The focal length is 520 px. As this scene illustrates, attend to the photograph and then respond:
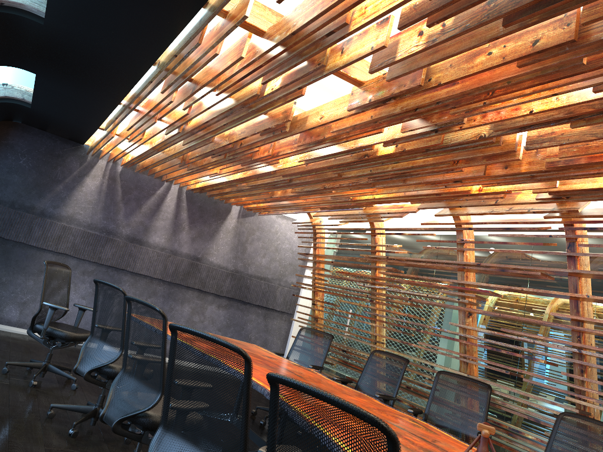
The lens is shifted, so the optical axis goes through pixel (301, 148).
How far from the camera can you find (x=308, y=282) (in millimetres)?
10328

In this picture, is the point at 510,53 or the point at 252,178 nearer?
the point at 510,53

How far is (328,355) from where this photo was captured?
9237 mm

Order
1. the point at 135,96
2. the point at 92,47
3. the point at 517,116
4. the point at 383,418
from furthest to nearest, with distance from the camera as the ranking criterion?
the point at 135,96
the point at 92,47
the point at 383,418
the point at 517,116

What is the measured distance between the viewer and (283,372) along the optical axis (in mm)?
5112

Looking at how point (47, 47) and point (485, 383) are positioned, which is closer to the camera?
point (47, 47)

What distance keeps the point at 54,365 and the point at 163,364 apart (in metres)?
3.27

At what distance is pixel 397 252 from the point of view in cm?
667

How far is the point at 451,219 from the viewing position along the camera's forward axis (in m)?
7.71

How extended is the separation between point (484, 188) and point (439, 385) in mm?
2412

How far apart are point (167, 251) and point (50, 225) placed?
1960 mm

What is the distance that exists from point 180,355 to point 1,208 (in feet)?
22.1

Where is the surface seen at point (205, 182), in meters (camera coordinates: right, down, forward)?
(-1.58, 0.55, 8.52)

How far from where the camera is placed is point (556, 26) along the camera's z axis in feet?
8.18

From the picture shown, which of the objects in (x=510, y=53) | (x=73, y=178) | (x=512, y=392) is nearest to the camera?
(x=510, y=53)

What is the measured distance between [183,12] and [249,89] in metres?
1.02

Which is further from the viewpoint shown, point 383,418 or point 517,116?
point 383,418

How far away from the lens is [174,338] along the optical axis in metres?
2.63

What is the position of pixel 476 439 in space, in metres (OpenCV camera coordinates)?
(1.15, 1.92, 3.40)

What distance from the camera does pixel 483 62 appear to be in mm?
2854

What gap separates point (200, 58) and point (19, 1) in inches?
62.0

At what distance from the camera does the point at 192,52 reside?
3640 mm

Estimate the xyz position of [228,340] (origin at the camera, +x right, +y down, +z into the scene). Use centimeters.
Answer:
(-95, 251, 676)
